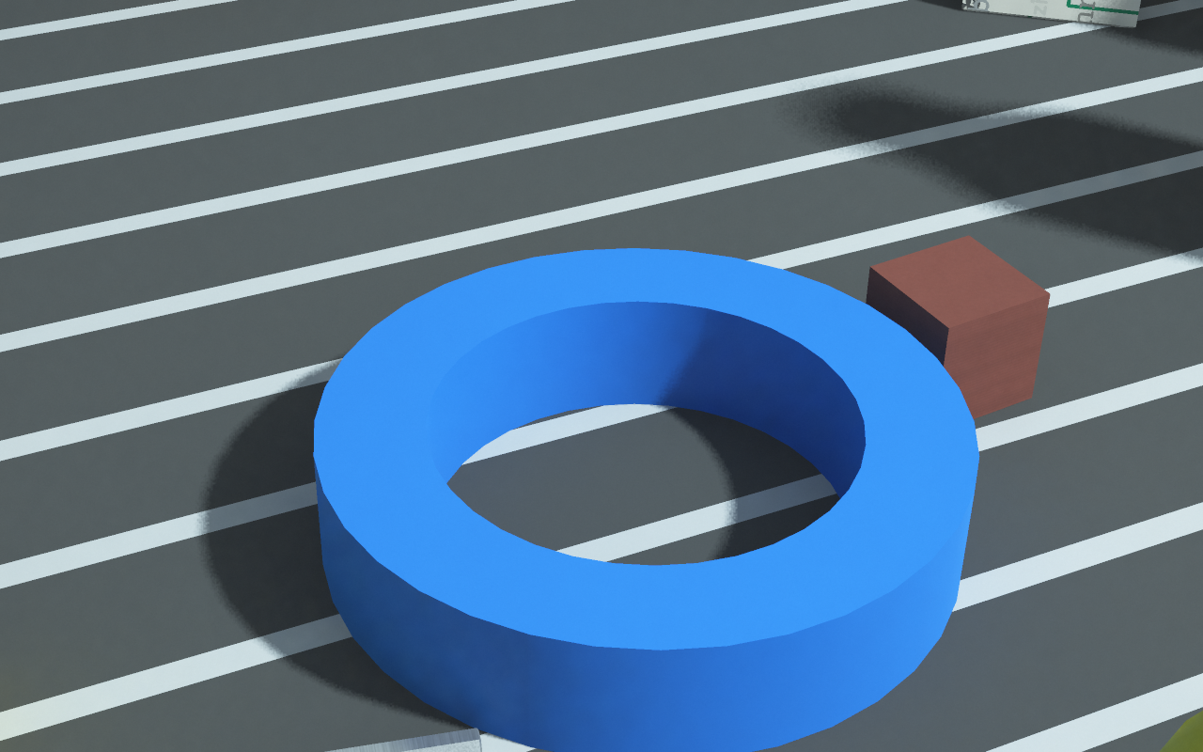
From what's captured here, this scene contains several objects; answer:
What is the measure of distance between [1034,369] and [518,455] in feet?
0.337

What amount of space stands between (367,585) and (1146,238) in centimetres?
21.2

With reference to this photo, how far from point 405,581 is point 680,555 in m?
0.062

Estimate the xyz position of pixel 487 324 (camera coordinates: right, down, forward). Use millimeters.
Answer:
(-21, -9, 361)

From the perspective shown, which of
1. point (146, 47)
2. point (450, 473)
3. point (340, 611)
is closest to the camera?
point (340, 611)

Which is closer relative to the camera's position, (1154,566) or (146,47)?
(1154,566)

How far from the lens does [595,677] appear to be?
29.5cm

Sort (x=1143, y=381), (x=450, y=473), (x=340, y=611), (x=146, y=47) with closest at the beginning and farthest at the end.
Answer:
(x=340, y=611), (x=450, y=473), (x=1143, y=381), (x=146, y=47)

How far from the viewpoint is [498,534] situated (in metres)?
0.312

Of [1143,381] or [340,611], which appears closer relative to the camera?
[340,611]

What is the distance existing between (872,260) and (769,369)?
0.232 ft

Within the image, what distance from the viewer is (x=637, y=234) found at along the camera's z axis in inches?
17.12

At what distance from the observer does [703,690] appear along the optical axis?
11.68 inches

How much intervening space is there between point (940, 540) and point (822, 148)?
176 millimetres

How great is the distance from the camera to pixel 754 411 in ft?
1.228

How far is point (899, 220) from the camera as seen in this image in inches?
17.39

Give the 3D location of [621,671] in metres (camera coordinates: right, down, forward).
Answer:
(0.003, 0.045, 0.294)

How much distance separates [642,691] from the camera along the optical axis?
0.971 ft

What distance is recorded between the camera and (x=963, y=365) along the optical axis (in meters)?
0.370

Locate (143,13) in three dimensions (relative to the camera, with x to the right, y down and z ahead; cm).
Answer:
(-12.3, -9.7, 52.4)

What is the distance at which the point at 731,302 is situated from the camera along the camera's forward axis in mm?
369

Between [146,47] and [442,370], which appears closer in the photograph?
[442,370]

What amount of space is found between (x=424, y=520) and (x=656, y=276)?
0.084m
